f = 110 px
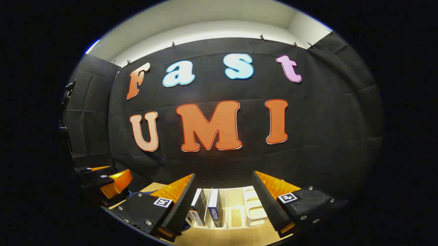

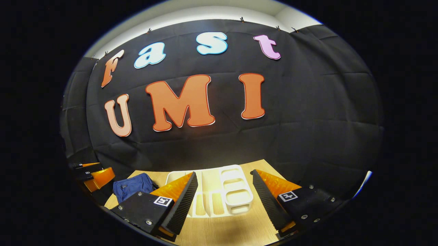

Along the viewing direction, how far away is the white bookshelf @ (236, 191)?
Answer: 350 mm.
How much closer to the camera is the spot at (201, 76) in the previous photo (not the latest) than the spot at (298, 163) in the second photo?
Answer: 158 mm.
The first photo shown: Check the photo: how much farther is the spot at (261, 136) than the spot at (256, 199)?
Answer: 267 mm.
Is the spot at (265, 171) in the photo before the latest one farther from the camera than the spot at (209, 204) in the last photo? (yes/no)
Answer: Yes.
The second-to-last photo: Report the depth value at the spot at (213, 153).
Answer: 653 mm.
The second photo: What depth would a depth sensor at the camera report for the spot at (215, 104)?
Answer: 595 mm.
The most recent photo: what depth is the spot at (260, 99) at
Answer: 635 mm.
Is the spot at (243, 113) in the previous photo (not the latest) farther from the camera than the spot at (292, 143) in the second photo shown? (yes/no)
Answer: No.
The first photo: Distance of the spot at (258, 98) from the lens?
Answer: 638 mm.
